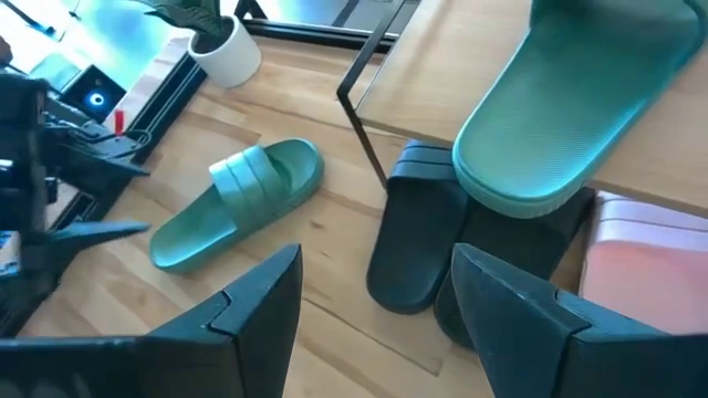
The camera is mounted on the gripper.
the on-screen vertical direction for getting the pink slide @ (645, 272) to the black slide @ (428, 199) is up
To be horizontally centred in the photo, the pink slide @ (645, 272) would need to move left.
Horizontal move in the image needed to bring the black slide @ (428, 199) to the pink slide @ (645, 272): right.
